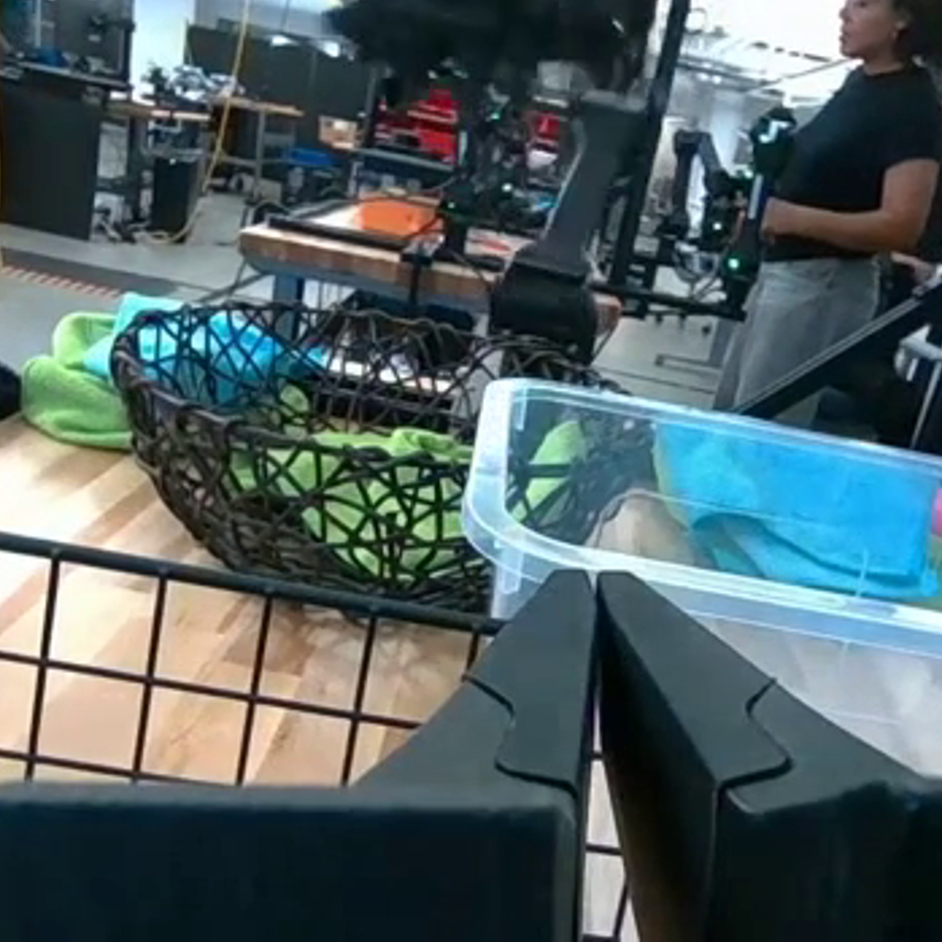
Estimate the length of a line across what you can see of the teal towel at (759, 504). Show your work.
Physical size ≈ 13.0 cm
Opposite edges: (664, 489), (927, 532)
Size in the image = √((927 - 664)² + (532 - 489)²) = 266 px
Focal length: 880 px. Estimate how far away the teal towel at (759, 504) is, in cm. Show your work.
Distance = focal length · physical size / size in the image = 880 · 13.0 / 266 = 43.0 cm
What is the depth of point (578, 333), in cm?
72.6
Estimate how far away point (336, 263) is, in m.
1.786
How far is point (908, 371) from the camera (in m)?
0.784
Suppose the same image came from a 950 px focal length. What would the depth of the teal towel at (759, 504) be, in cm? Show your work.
Distance = focal length · physical size / size in the image = 950 · 13.0 / 266 = 46.4 cm
